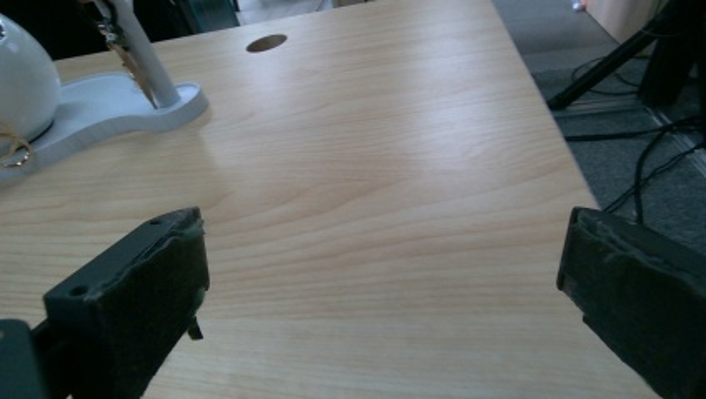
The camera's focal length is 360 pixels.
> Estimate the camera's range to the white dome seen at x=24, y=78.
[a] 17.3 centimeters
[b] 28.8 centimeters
[b] 28.8 centimeters
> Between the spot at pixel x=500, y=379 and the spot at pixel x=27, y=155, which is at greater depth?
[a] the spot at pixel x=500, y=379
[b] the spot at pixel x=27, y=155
[b] the spot at pixel x=27, y=155
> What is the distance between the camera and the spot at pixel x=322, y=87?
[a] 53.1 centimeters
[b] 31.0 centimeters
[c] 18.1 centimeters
[b] 31.0 centimeters
